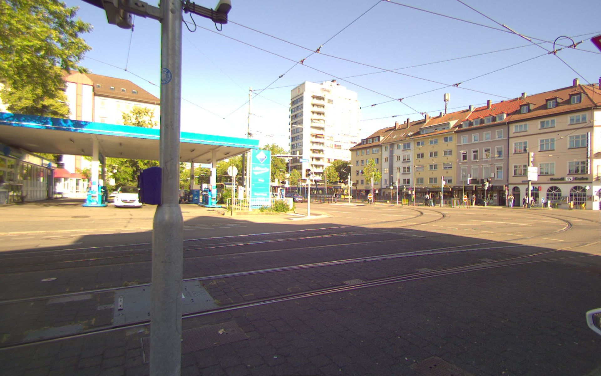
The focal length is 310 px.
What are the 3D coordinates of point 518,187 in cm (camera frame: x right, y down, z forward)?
(3723, -48, 5313)

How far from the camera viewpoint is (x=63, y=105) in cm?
4446

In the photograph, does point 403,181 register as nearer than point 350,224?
No

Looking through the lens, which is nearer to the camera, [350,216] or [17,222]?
[17,222]

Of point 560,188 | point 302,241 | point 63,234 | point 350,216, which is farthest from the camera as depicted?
point 560,188

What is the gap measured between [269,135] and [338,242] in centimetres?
2634

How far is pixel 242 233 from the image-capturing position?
31.3ft

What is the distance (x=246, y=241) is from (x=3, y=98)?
52501 millimetres

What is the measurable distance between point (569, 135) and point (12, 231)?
6379 centimetres

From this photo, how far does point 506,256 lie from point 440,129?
65141mm

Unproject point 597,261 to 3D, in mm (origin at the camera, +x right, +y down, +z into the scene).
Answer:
(6205, 1431, 6493)

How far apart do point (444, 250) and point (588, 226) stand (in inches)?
424

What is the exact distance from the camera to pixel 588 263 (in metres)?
6.21

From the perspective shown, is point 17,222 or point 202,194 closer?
point 17,222

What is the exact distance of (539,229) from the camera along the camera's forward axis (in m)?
11.8

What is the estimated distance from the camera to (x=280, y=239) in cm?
845

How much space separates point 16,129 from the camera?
19.0 meters

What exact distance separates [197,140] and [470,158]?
56.1 m

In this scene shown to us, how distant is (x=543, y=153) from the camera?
5011cm

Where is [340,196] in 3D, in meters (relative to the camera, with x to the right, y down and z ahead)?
(6.28, 0.95, 50.93)

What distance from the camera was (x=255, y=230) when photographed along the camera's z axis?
10402 millimetres

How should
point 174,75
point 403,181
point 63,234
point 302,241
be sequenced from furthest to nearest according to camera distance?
point 403,181 > point 63,234 > point 302,241 > point 174,75

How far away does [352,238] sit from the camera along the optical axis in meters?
8.79
